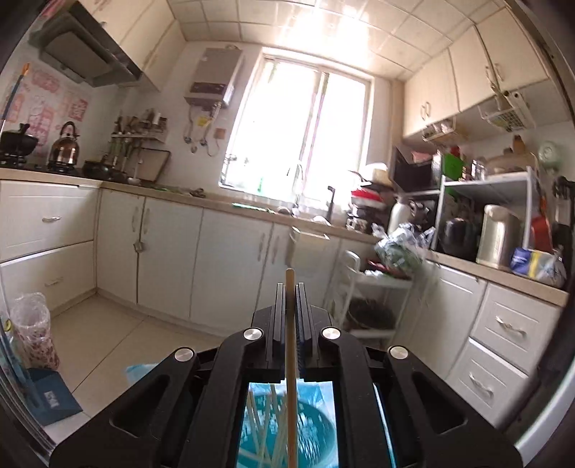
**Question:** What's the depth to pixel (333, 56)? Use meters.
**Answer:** 1.530

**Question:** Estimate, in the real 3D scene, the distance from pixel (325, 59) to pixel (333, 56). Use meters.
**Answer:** 0.087

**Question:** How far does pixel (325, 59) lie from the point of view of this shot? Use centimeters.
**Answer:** 156.4

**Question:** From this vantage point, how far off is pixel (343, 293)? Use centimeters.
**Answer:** 100.5

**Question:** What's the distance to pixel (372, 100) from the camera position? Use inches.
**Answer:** 64.5

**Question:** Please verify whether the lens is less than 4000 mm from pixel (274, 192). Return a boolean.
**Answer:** true

